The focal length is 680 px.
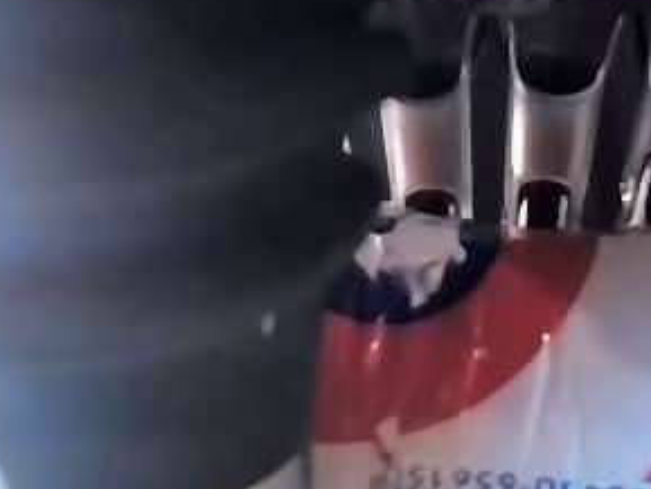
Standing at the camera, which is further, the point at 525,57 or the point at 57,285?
the point at 525,57

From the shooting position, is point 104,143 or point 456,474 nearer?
point 104,143

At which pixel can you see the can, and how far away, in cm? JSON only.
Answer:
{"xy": [600, 438], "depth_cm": 8.4}

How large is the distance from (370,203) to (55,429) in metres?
0.035

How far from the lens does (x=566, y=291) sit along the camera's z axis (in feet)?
0.301

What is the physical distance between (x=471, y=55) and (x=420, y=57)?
0.011m

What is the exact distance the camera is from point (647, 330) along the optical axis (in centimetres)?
8.7

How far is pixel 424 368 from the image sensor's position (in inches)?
3.63

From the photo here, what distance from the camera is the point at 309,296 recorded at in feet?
0.206

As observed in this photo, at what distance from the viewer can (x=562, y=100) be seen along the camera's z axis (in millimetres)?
122

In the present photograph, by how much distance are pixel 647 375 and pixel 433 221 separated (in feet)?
0.124

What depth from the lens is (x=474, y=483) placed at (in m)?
0.088

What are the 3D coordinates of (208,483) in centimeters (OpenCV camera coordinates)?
(-1.1, 2.3, 6.6)

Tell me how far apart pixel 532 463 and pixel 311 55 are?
61 millimetres

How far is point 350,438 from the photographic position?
0.092m

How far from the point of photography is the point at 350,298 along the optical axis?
9.8 cm

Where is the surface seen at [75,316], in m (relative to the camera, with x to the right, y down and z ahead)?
(-0.019, 0.006, 0.057)

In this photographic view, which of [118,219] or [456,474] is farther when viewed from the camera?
[456,474]
